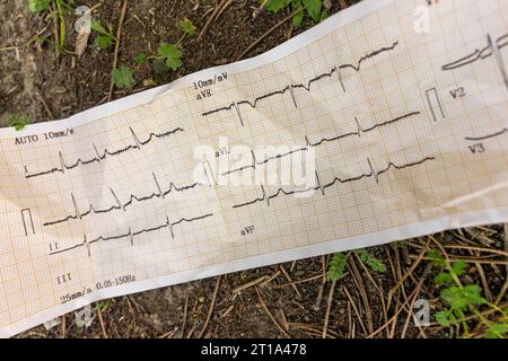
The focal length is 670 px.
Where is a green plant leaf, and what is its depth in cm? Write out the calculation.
Position in the image: (463, 296)
Edge pixels: (441, 296), (482, 297)
Size in the image = √((482 - 441)² + (297 - 296)²) = 41 px
Actual size ≈ 1.7 cm
Distance = focal length · actual size / size in the image = 670 · 1.7 / 41 = 27.8 cm
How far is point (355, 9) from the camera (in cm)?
28.0
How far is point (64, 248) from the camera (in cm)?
31.6
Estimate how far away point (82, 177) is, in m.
0.315
